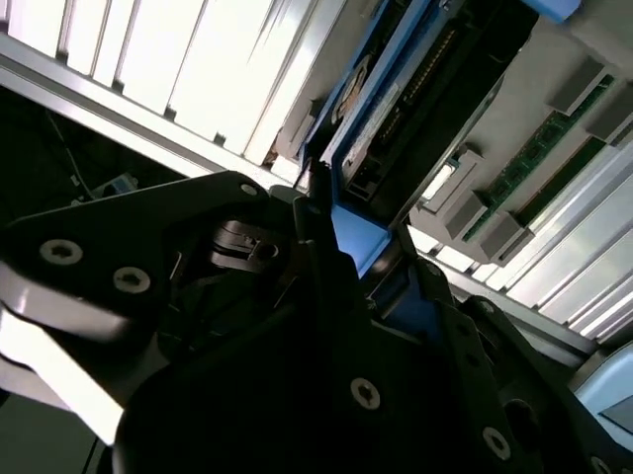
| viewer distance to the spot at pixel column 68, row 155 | 112.8 cm |
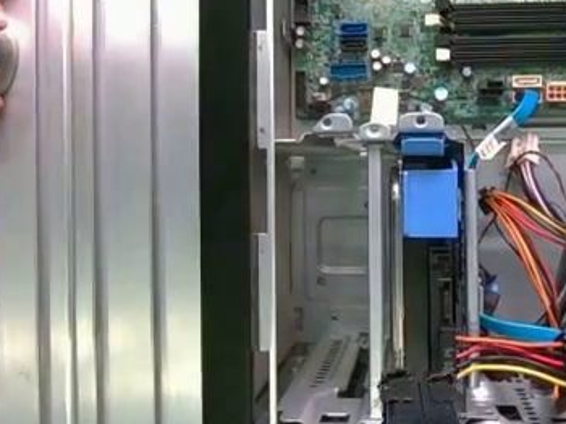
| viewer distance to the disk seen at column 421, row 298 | 24.8 cm |
